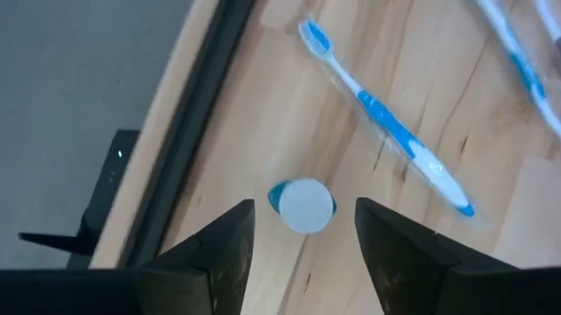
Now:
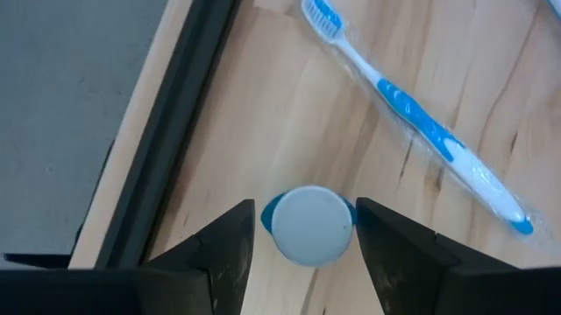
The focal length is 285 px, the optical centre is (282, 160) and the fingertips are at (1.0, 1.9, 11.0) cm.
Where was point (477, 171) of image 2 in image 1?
[433, 166]
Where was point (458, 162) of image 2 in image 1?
[418, 159]
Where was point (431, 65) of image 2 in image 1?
[402, 79]
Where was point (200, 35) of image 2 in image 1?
[216, 48]
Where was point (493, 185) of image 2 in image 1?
[446, 178]
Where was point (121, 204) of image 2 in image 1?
[148, 192]
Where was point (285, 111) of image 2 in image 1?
[282, 114]
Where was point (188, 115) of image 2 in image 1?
[205, 114]
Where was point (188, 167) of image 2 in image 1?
[201, 157]
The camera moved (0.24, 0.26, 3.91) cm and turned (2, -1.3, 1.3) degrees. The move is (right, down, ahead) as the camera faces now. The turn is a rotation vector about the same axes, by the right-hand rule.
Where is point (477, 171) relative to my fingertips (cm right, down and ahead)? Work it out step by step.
Same point in image 1: (433, 166)
Lens distortion: small
With the camera's turn undone = (433, 166) rotated by (-2, 1.3, -1.3) degrees = (442, 173)
Disparity in x = 442 - 477 = -35 px
Pixels from centre = 442 - 282 = 160 px
Depth = (focal length * move right - pixels from centre * move ahead) / disparity = (285 * 0.24 - 160 * 3.91) / (-35) = (68.4 - 625.6) / (-35) = -557.2 / (-35) = 15.9 cm
Right of the camera = (x - centre x) * depth / focal length = (477 - 282) * 15.9 / 285 = 10.9 cm
Down from the camera = (y - centre y) * depth / focal length = (171 - 160) * 15.9 / 285 = 0.6 cm
Offset = (right, down, depth) - fingertips = (10.9, 0.6, 15.9) - (1.0, 1.9, 11.0) = (9.9, -1.3, 4.9) cm
Between the fingers? no
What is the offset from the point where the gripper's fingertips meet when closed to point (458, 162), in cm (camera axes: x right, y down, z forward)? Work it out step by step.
Same point in image 1: (418, 159)
Lens distortion: small
With the camera's turn undone = (418, 159) rotated by (-2, 1.3, -1.3) degrees = (426, 166)
Disparity in x = 426 - 458 = -32 px
Pixels from centre = 426 - 282 = 144 px
Depth = (focal length * move right - pixels from centre * move ahead) / disparity = (285 * 0.24 - 144 * 3.91) / (-32) = (68.4 - 563.04) / (-32) = -494.64 / (-32) = 15.5 cm
Right of the camera = (x - centre x) * depth / focal length = (458 - 282) * 15.5 / 285 = 9.6 cm
Down from the camera = (y - centre y) * depth / focal length = (162 - 160) * 15.5 / 285 = 0.1 cm
Offset = (right, down, depth) - fingertips = (9.6, 0.1, 15.5) - (1.0, 1.9, 11.0) = (8.6, -1.8, 4.5) cm
Between the fingers? no
